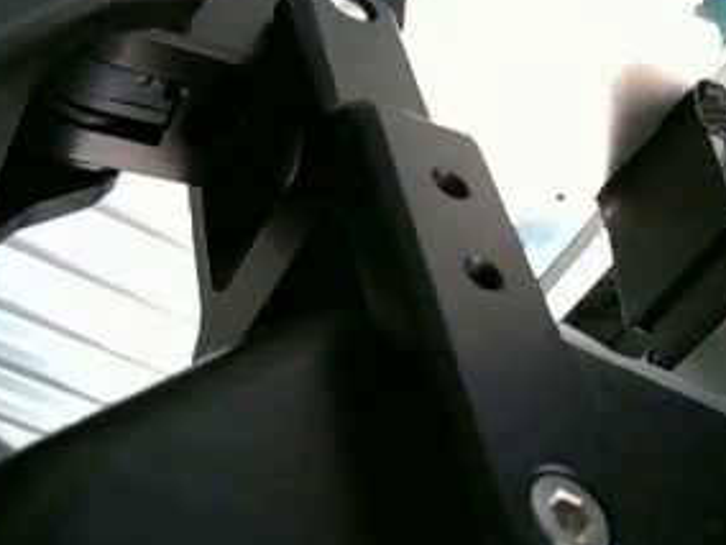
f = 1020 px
**Question:** distance camera point <637, 310>
**Answer:** 147 mm.

**Question:** the depth at point <359, 29>?
**Answer:** 111 mm.

**Question:** Give me the depth of point <653, 21>.
**Answer:** 146 mm.

**Question:** how far away is point <19, 487> from the camera in this shot
**Answer:** 64 mm.

